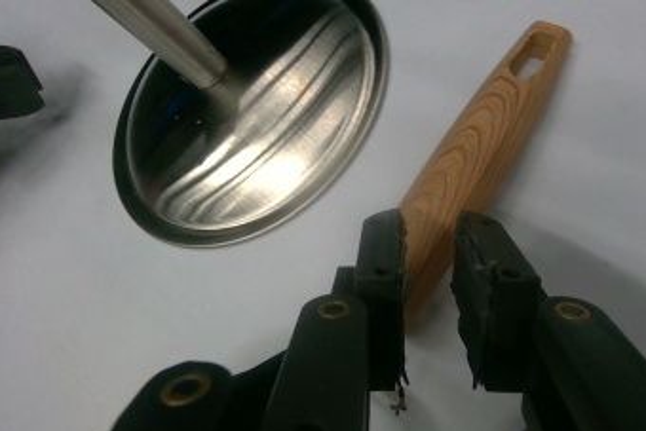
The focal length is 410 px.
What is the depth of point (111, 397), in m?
0.163
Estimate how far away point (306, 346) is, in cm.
6.1
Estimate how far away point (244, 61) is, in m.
0.196
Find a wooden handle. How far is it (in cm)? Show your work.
Pixel: (479, 133)
Opposite edges: (435, 148), (499, 187)
Size in pixels = √((499 − 435)² + (187 − 148)²) = 75 px
True size ≈ 2.3 cm
Distance from the camera = focal length × true size / size in pixels = 410 × 2.3 / 75 = 12.6 cm
